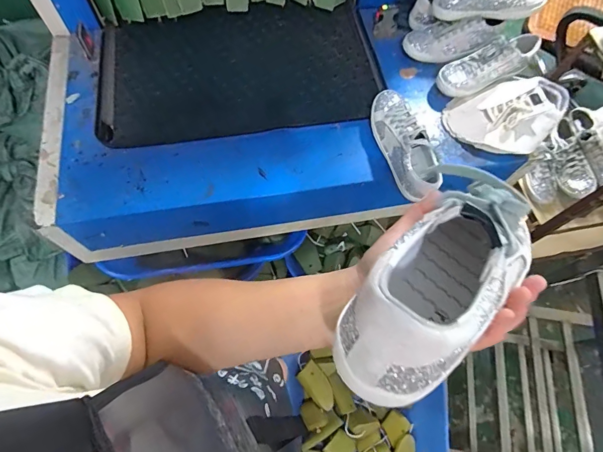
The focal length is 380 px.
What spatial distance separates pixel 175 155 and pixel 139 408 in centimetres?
60.5

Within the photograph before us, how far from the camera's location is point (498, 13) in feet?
2.714

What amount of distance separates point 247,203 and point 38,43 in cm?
106.6

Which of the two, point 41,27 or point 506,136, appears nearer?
point 506,136

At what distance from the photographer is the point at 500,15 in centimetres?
83.4

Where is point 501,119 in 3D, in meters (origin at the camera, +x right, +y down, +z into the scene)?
(0.419, -0.223, 0.787)

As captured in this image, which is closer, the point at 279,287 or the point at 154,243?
the point at 279,287

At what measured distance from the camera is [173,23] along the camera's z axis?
911 mm

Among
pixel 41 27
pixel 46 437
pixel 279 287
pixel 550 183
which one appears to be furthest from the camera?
pixel 41 27

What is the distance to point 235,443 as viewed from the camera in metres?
0.321

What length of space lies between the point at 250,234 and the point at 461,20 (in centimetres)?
67.7

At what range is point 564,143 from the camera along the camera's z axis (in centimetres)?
105.7

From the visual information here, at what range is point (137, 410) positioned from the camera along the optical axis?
0.760ft

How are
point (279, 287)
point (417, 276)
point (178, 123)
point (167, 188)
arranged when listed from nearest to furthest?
point (417, 276), point (279, 287), point (167, 188), point (178, 123)

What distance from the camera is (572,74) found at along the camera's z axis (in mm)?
1817

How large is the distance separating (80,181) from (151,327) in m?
0.547

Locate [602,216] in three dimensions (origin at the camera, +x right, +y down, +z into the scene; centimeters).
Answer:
(85.9, -2.8, 107.5)

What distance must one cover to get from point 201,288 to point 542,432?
1.261 metres

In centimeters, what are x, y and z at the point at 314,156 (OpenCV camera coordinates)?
(2.6, -14.3, 77.4)

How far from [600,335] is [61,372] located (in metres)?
0.789

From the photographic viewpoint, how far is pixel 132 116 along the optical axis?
82.2 cm

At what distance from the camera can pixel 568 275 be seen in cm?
70.0

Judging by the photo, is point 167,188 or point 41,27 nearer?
point 167,188
